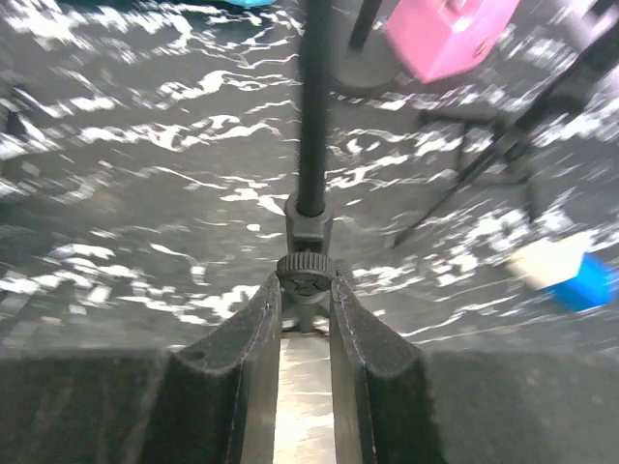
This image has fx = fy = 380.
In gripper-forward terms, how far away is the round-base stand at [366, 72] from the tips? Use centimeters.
Approx. 30.7 centimeters.
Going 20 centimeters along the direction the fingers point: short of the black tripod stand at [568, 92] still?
Nope.
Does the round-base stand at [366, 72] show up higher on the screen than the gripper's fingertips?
Yep.
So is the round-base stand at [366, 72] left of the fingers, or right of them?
Right.
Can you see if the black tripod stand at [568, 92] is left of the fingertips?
Nope.
